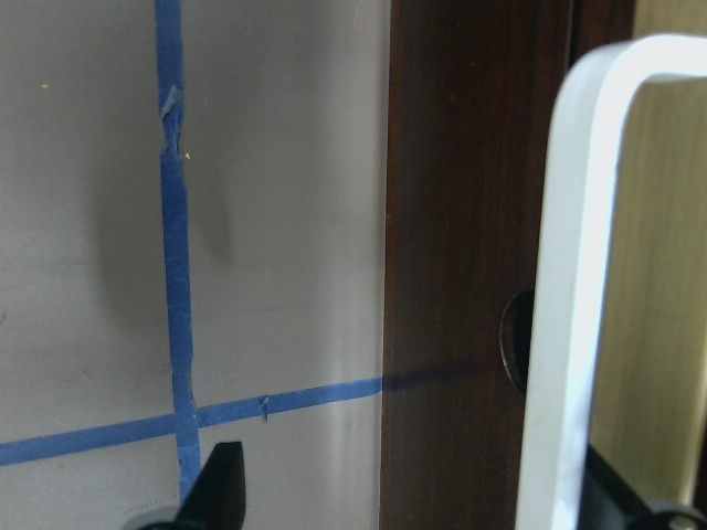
depth check: the white curved bar at (574, 276) vs the dark brown panel at (475, 276), which is farther The dark brown panel.
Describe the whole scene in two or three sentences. A pale grey surface marked with crossing strips of blue tape fills the left side, next to a dark brown panel that looks like wood. A white bar with a rounded corner runs up the right side, with a yellowish-tan surface behind it. Dark gripper parts show at the bottom edge.
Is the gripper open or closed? It looks open.
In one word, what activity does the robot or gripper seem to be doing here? Manipulation
